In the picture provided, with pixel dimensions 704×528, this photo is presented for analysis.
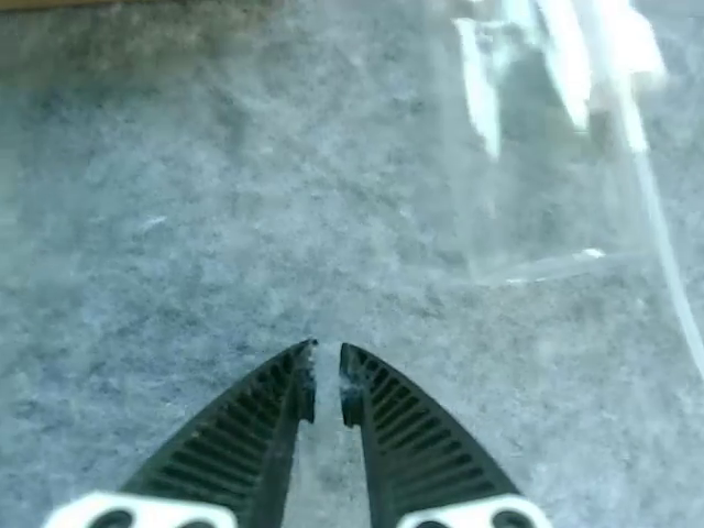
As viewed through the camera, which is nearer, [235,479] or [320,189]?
[235,479]

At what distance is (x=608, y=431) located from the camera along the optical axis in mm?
136

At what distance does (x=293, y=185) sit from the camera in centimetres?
14.2

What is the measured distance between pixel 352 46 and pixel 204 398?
0.11m

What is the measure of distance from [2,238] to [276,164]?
7.8 centimetres

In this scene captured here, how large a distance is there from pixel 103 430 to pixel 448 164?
4.68 inches

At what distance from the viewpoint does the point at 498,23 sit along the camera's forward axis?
151mm

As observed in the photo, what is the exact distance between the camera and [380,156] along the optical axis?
14.4 cm

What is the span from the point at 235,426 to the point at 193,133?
8.8cm

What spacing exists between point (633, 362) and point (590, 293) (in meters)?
0.02

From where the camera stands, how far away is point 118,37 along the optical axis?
147 mm

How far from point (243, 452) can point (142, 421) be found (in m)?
0.06

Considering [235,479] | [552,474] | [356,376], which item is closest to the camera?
[235,479]

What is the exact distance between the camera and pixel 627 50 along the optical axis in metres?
0.15

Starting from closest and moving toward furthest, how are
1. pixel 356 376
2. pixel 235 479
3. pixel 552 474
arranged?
pixel 235 479
pixel 356 376
pixel 552 474

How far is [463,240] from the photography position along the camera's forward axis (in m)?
0.14

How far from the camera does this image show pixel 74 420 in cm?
13.1

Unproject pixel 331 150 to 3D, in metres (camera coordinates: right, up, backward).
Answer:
(-0.010, 0.033, -0.144)

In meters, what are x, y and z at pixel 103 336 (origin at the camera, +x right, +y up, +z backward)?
(-0.071, -0.019, -0.135)

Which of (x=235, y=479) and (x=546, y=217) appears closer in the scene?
(x=235, y=479)

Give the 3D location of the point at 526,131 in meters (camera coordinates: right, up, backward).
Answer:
(0.047, 0.039, -0.146)

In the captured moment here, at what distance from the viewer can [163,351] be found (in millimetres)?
134
